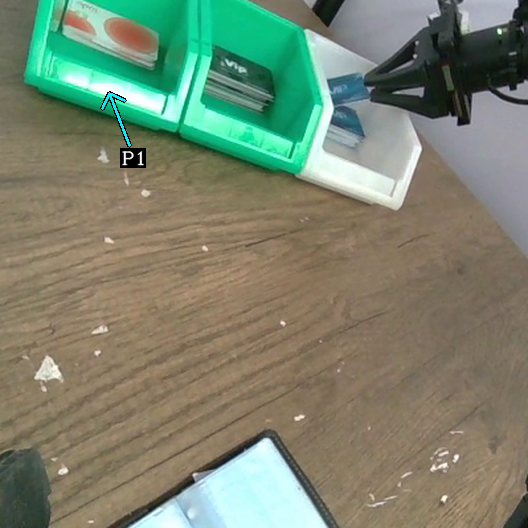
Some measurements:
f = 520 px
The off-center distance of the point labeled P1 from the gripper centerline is 0.140 m left.
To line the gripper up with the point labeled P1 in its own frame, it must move 0.041 m up.
